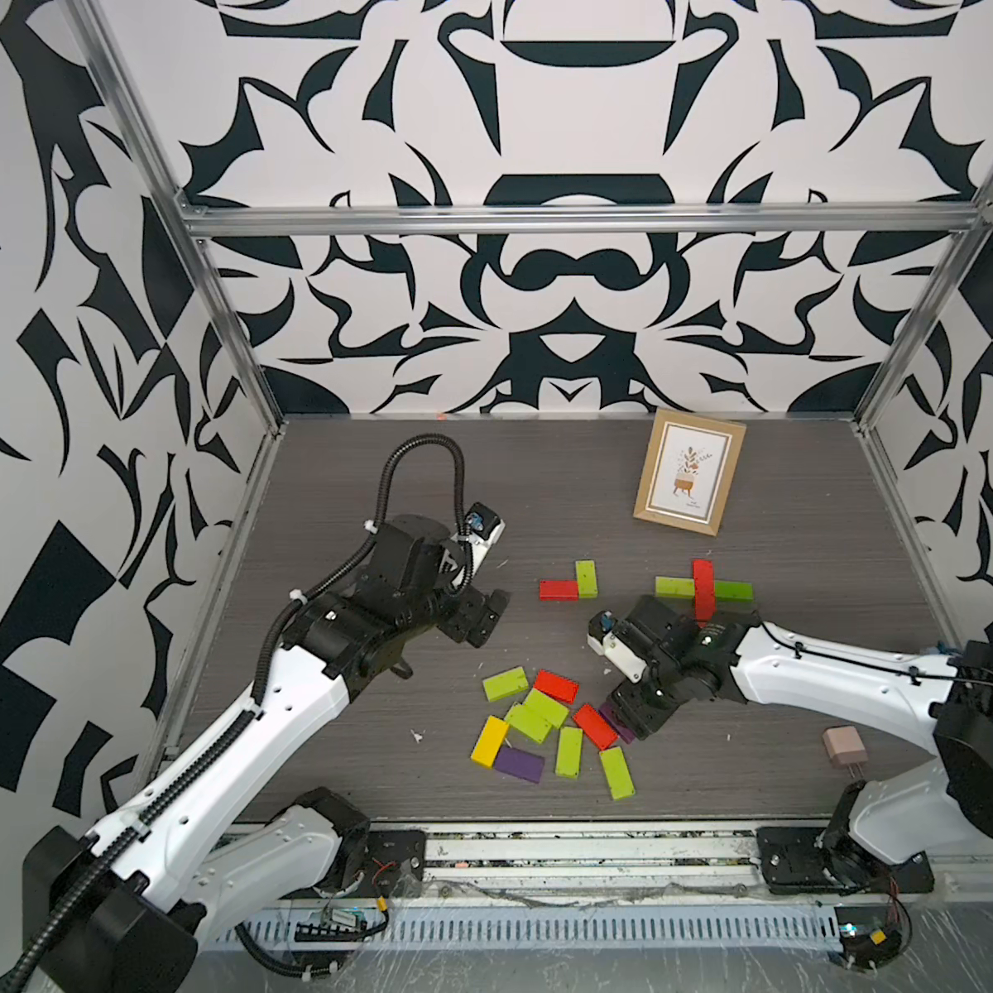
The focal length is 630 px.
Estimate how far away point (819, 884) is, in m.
0.74
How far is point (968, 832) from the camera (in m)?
0.51
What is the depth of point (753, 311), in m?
1.10
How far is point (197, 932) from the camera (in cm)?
45.3
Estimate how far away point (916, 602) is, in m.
0.99
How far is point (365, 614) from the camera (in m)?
0.56
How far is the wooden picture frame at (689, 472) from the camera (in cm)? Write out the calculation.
Actual span ≈ 18.8 cm
Edges: (677, 527), (701, 418)
Span in pixels = sqrt((701 - 677)^2 + (527 - 418)^2) = 112 px
Depth = focal length * actual span / span in pixels = 630 * 18.8 / 112 = 105.8 cm
